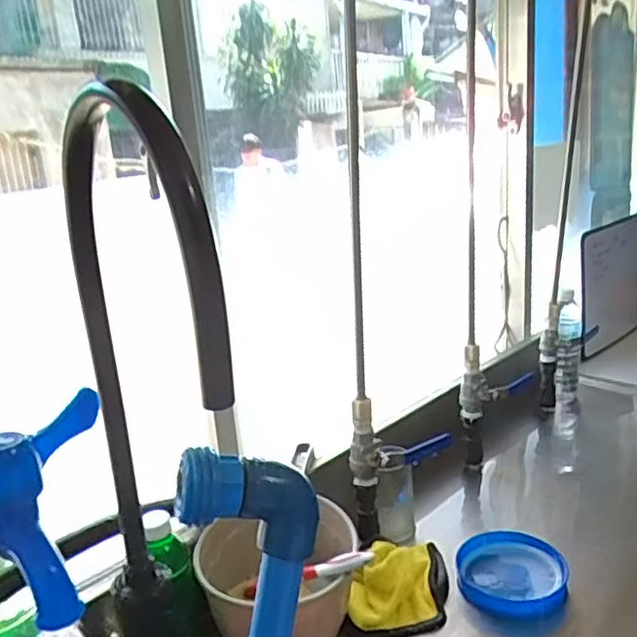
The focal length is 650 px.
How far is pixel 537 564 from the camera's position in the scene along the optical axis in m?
0.76

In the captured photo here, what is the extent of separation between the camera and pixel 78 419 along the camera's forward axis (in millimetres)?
320

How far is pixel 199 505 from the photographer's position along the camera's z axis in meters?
0.28

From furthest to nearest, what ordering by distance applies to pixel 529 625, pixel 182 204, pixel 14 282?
pixel 529 625 > pixel 14 282 > pixel 182 204

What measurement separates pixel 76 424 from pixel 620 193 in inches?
61.07

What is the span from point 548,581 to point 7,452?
0.63 m

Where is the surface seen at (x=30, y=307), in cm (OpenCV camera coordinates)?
(-26.8, -1.0, 60.3)

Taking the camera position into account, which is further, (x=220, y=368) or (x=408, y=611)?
(x=408, y=611)

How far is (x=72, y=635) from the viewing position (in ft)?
0.95

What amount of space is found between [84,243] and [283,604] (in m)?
0.31

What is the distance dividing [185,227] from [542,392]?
939 millimetres

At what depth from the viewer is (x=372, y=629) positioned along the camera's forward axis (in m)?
0.69

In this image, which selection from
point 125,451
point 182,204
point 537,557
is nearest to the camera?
point 182,204

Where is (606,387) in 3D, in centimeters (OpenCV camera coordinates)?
(54.3, 13.0, 122.3)

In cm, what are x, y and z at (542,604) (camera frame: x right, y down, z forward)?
(23.7, 30.3, 68.6)

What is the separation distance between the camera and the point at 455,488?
978 mm

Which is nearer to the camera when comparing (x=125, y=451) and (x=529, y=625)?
(x=125, y=451)

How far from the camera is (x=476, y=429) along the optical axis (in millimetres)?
986

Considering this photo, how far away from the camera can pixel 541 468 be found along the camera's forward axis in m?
1.18

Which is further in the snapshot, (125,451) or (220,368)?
(125,451)

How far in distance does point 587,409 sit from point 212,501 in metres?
1.06

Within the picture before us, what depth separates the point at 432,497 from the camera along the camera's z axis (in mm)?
983

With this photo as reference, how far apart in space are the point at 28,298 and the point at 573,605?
0.67 meters
